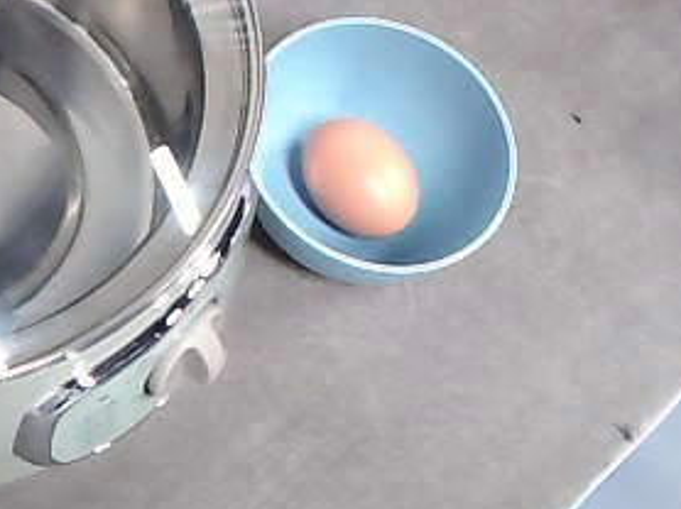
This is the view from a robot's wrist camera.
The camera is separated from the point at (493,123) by 487 mm.
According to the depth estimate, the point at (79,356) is 326 mm from the camera.
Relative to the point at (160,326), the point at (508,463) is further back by 141 mm.
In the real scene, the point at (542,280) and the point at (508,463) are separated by 93 mm, point to point.
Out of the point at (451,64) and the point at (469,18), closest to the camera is the point at (451,64).
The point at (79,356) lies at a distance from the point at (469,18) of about 332 mm.
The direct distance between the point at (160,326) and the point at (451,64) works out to 206 mm.
